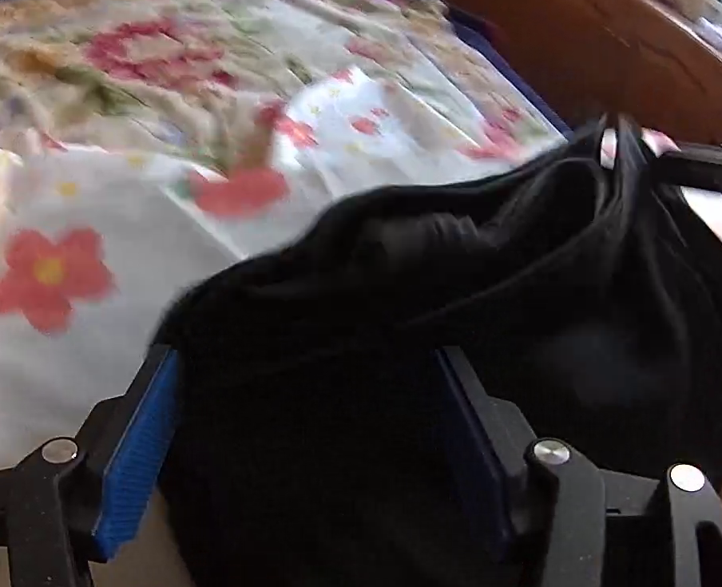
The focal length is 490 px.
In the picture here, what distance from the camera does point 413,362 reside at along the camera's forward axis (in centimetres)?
13.4

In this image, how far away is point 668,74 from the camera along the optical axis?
1.058 m

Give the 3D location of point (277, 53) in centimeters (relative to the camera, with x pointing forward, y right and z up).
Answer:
(82.9, -14.9, 44.2)

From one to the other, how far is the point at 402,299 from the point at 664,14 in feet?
4.624

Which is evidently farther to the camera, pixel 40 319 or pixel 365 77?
pixel 365 77

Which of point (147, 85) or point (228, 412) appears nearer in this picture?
point (228, 412)

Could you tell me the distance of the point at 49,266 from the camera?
6.96 inches

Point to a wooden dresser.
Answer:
[598,33]

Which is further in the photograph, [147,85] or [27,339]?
[147,85]

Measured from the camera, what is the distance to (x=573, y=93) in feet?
4.466

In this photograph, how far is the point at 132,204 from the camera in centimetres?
20.7

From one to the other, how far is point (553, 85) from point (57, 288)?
1.603 metres

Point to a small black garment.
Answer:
[478,337]

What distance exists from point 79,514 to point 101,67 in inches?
33.70

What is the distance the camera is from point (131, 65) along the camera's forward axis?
71.5cm

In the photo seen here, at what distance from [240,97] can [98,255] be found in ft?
1.993

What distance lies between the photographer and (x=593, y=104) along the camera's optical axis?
1.313m

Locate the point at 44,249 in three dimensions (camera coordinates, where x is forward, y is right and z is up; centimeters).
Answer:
(18.0, -13.5, 1.6)

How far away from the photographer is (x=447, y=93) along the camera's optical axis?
33.97 inches
